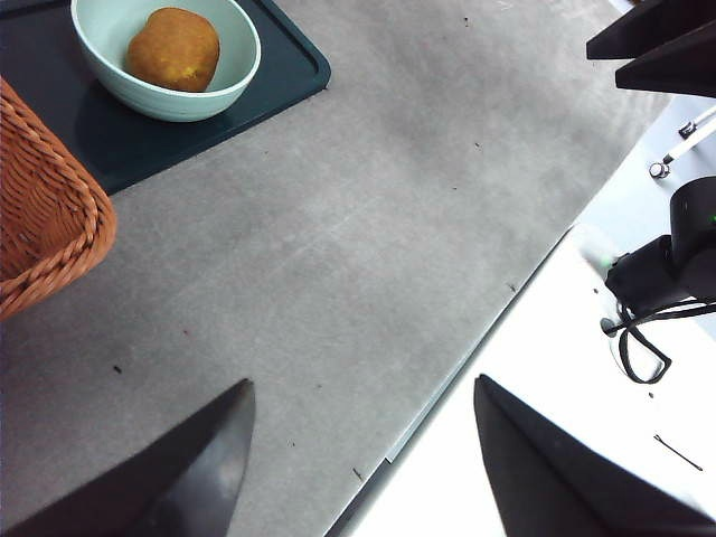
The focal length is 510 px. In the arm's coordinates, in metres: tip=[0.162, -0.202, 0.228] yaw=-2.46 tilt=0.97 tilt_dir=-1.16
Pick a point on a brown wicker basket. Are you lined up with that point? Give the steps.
Brown wicker basket: at (58, 220)
Where the gripper would land, going straight down: (233, 506)
Gap right in the image ≈ -0.119 m
Gap up in the image ≈ 0.128 m
Image right, in the arm's axes = (cos(yaw), sin(yaw)) = (cos(-2.46), sin(-2.46)) = (-0.777, -0.630)
Image up, in the arm's axes = (-sin(yaw), cos(yaw)) = (0.630, -0.777)
Move = gap right * image right + gap up * image up = -0.119 * (-0.777, -0.630) + 0.128 * (0.630, -0.777) = (0.173, -0.024) m
Target = tip + move = (0.162, -0.202) + (0.173, -0.024) = (0.335, -0.226) m
Distance to move = sqrt(0.173^2 + (-0.024)^2) = 0.175 m
Lined up (within 0.02 m)? 0.175 >= 0.02, so no
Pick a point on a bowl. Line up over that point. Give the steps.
Bowl: at (105, 22)
Where the gripper would land, going straight down: (233, 506)
Gap right in the image ≈ -0.137 m
Gap up in the image ≈ 0.295 m
Image right, in the arm's axes = (cos(yaw), sin(yaw)) = (cos(-2.46), sin(-2.46)) = (-0.777, -0.630)
Image up, in the arm's axes = (-sin(yaw), cos(yaw)) = (0.630, -0.777)
Move = gap right * image right + gap up * image up = -0.137 * (-0.777, -0.630) + 0.295 * (0.630, -0.777) = (0.292, -0.143) m
Target = tip + move = (0.162, -0.202) + (0.292, -0.143) = (0.454, -0.345) m
Distance to move = sqrt(0.292^2 + (-0.143)^2) = 0.325 m
Already lined up (within 0.02 m)? 0.325 >= 0.02, so no
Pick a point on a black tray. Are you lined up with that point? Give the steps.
Black tray: at (123, 145)
Where the gripper would land, going straight down: (233, 506)
Gap right in the image ≈ -0.108 m
Gap up in the image ≈ 0.220 m
Image right, in the arm's axes = (cos(yaw), sin(yaw)) = (cos(-2.46), sin(-2.46)) = (-0.777, -0.630)
Image up, in the arm's axes = (-sin(yaw), cos(yaw)) = (0.630, -0.777)
Move = gap right * image right + gap up * image up = -0.108 * (-0.777, -0.630) + 0.220 * (0.630, -0.777) = (0.223, -0.103) m
Target = tip + move = (0.162, -0.202) + (0.223, -0.103) = (0.385, -0.305) m
Distance to move = sqrt(0.223^2 + (-0.103)^2) = 0.246 m
Lined up (within 0.02 m)? 0.246 >= 0.02, so no
